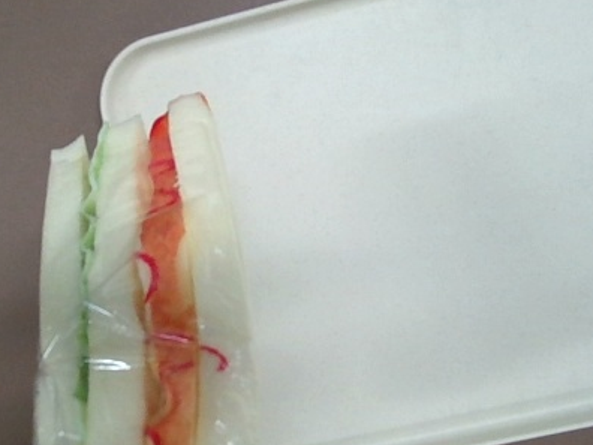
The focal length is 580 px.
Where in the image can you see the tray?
472,207
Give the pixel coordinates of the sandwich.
146,372
